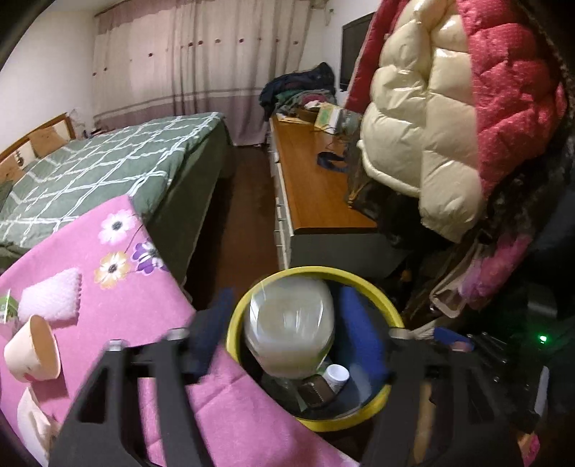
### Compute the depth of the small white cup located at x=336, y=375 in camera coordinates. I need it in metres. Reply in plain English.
In camera coordinates, the small white cup located at x=336, y=375 has a depth of 0.346 metres.

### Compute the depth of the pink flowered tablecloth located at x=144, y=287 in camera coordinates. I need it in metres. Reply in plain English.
In camera coordinates, the pink flowered tablecloth located at x=144, y=287 has a depth of 0.224 metres.

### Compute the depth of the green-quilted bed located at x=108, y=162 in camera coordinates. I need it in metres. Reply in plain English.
In camera coordinates, the green-quilted bed located at x=108, y=162 has a depth of 0.986 metres.

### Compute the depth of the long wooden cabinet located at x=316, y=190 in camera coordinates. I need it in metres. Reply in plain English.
In camera coordinates, the long wooden cabinet located at x=316, y=190 has a depth of 0.762 metres.

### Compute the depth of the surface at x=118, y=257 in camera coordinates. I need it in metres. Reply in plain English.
In camera coordinates, the surface at x=118, y=257 has a depth of 0.250 metres.

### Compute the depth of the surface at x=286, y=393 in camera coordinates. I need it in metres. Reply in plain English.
In camera coordinates, the surface at x=286, y=393 has a depth of 0.348 metres.

